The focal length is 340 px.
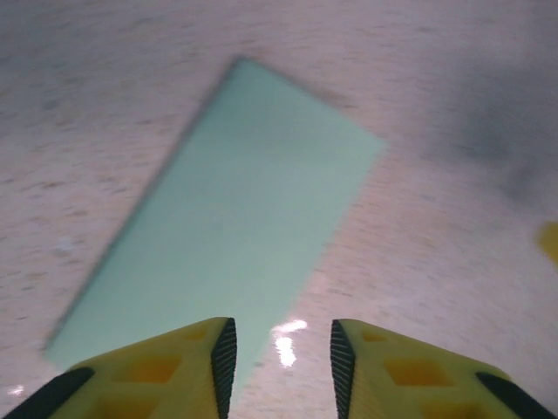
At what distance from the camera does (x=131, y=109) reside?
0.179m

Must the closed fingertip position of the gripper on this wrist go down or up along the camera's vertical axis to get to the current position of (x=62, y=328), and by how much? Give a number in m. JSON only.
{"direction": "down", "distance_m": 0.028}

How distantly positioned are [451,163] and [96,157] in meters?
0.261

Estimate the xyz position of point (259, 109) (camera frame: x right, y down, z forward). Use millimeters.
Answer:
(-12, -61, 208)

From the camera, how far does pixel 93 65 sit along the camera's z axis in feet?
0.557

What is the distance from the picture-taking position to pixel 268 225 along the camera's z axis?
218 millimetres

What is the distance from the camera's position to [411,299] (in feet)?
0.909

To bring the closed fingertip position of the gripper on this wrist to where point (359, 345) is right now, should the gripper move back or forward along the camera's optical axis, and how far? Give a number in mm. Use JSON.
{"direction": "back", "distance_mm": 19}

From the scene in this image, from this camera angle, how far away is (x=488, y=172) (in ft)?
0.991

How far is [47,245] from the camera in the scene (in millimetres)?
169

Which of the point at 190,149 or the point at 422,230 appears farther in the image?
the point at 422,230

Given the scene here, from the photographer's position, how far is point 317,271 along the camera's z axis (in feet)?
0.777

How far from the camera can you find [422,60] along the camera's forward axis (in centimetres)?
25.8

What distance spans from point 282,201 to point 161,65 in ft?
0.346

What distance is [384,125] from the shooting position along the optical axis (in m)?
0.248

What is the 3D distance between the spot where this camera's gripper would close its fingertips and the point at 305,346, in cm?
16.0

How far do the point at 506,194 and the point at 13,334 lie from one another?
1.255ft

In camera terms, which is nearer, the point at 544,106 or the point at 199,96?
the point at 199,96

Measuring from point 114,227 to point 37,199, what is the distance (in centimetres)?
3.7

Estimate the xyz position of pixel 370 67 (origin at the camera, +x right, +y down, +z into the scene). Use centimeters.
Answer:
(6.5, -10.0, 23.9)

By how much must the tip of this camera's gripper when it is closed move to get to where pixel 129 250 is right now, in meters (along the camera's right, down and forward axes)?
(-0.083, -0.012, 0.092)

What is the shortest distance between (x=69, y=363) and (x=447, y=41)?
0.338 meters

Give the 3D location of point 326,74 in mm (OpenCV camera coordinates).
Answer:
(32, -89, 225)

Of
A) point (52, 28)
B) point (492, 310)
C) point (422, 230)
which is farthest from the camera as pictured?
point (492, 310)

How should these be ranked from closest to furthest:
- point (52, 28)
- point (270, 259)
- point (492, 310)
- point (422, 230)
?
point (52, 28) < point (270, 259) < point (422, 230) < point (492, 310)

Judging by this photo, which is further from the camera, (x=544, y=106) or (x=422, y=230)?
(x=544, y=106)

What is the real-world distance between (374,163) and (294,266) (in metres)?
0.095
